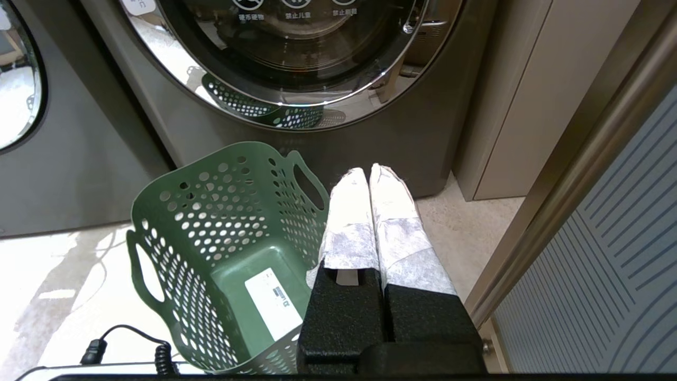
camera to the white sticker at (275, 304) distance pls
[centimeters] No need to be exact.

74

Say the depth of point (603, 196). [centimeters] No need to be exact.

32

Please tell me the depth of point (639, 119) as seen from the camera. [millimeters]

272

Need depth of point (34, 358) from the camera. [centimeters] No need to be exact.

70

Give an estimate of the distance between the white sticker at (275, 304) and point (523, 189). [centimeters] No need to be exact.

66

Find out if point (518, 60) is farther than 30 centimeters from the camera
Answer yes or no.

Yes

